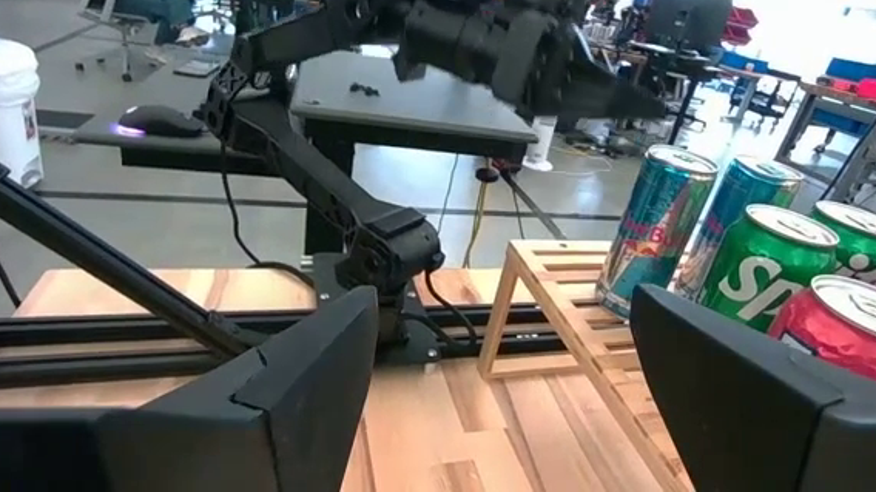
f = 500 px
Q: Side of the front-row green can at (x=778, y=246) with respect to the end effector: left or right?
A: Going by the photo, right.
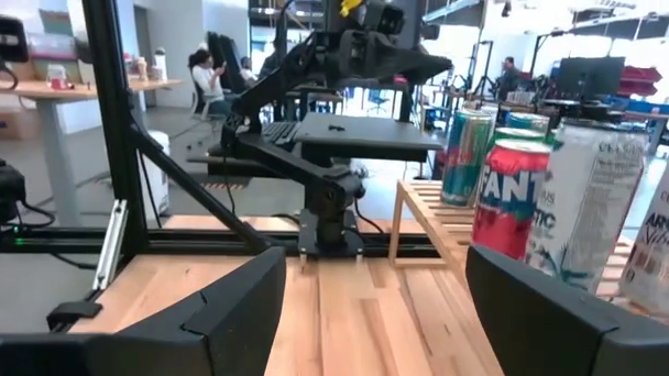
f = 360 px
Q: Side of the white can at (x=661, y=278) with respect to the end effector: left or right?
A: Going by the photo, right.
